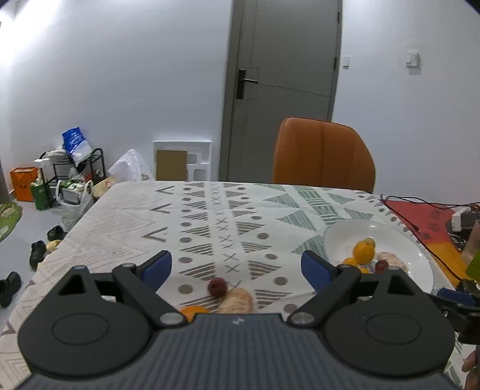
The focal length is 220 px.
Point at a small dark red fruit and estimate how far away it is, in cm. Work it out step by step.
Pixel: (217, 289)
Opposite edges: (207, 287), (227, 287)
Apparent span = 227 − 207 = 20 px
Real span ≈ 2.4 cm
Depth = focal length × real span / apparent span = 220 × 2.4 / 20 = 26.4 cm
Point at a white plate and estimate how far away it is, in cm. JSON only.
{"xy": [342, 236], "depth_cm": 34.4}
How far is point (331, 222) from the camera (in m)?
0.420
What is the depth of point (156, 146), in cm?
161.4
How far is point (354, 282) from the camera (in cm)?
7.9
